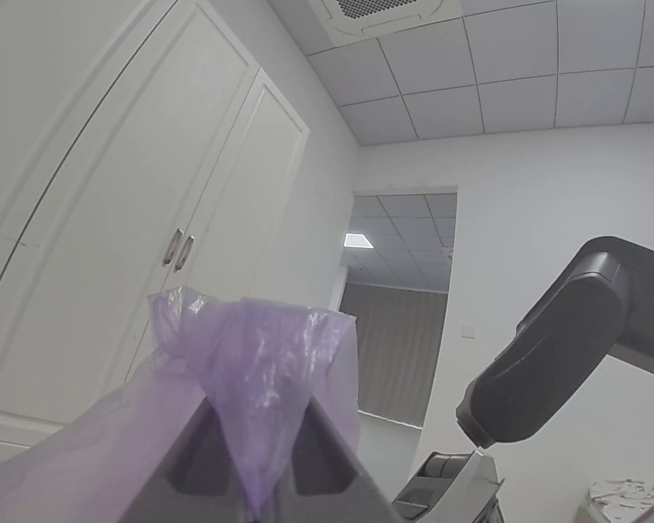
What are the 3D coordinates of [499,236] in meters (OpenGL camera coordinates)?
(1.282, 0.145, -2.424)

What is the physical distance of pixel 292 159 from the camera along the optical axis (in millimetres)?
1318

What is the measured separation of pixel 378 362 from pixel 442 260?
268.7cm

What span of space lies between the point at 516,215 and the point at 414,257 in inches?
130.40

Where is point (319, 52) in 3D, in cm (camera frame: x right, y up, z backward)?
(-0.5, 154.2, -221.6)

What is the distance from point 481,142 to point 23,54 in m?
3.046

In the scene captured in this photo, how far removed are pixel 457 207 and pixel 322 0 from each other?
5.987 ft

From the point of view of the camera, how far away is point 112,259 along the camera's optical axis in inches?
27.92

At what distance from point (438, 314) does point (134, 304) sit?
6.449m

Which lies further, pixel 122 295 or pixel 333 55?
pixel 333 55

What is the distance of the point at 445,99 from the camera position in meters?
2.410

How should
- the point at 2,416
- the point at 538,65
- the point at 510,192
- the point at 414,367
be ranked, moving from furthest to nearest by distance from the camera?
the point at 414,367 → the point at 510,192 → the point at 538,65 → the point at 2,416

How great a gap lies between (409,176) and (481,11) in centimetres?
150.4

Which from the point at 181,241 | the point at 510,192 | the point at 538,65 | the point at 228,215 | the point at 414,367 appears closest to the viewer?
the point at 181,241

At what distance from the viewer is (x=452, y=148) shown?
110.17 inches

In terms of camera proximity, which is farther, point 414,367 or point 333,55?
point 414,367

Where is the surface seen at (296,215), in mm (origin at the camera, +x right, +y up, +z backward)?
(-212, 322, -2348)

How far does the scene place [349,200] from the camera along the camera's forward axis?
3.091m

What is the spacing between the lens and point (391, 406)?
262.21 inches

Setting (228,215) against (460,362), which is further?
(460,362)

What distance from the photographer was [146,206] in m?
0.775

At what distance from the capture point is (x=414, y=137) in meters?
2.961

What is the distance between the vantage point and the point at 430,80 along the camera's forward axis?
2.253 meters
